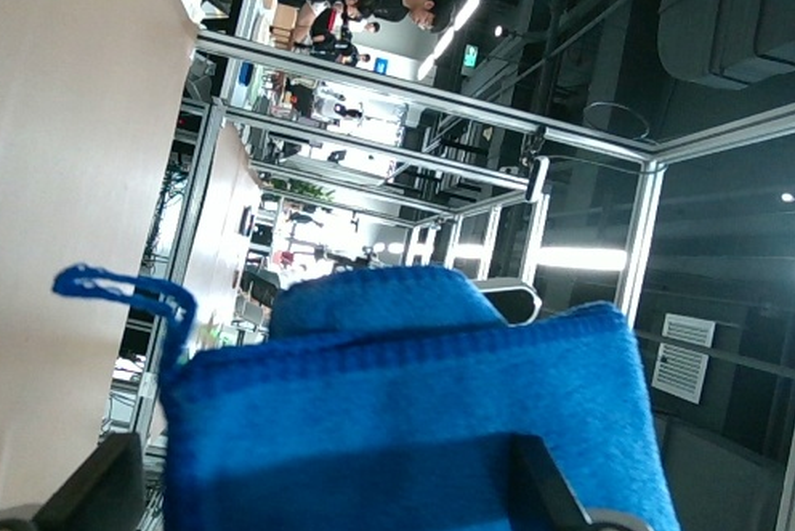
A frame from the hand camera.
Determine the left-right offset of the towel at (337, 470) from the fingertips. 0.4 centimeters to the right
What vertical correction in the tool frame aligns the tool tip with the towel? 1.0 centimeters up
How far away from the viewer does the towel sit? 14.2 centimeters
